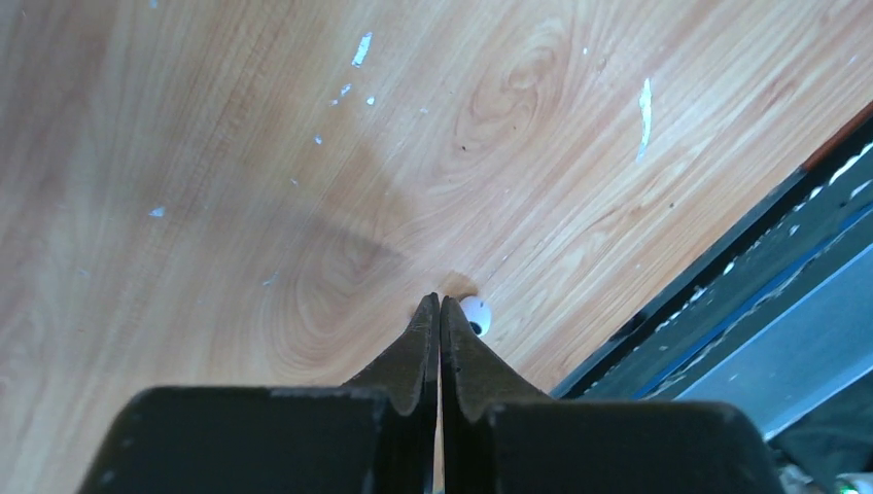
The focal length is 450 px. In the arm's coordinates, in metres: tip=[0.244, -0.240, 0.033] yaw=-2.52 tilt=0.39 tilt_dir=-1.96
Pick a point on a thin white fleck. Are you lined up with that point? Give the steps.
Thin white fleck: pixel (368, 36)
Spot straight below the gripper: (419, 259)
Gap right in the image ≈ -0.012 m
Gap up in the image ≈ 0.079 m
Image right, in the arm's axes = (cos(yaw), sin(yaw)) = (cos(-2.52), sin(-2.52)) = (-0.813, -0.582)
Image up, in the arm's axes = (-sin(yaw), cos(yaw)) = (0.582, -0.813)
Move = gap right × image right + gap up × image up = -0.012 × (-0.813, -0.582) + 0.079 × (0.582, -0.813) = (0.056, -0.057) m
Target = tip + move = (0.244, -0.240) + (0.056, -0.057) = (0.300, -0.297) m
Distance to move = √(0.056² + (-0.057)²) = 0.080 m
Lined up (within 0.02 m)? 0.080 ≥ 0.02, so no
